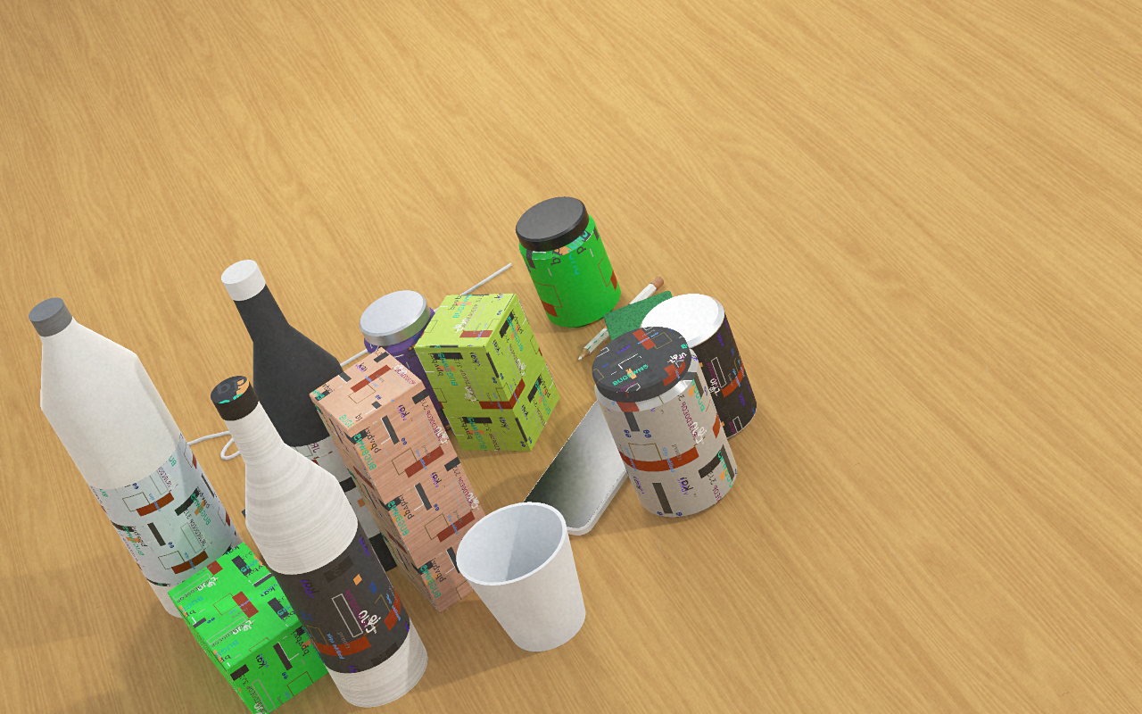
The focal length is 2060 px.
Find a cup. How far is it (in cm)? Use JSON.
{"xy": [513, 553], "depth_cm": 163.5}
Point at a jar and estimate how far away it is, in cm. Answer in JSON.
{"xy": [567, 261], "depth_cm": 188.4}
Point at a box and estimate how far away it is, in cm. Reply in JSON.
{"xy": [403, 470], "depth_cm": 160.9}
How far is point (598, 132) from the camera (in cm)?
220.6
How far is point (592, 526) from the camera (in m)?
1.70
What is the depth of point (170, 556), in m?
1.74
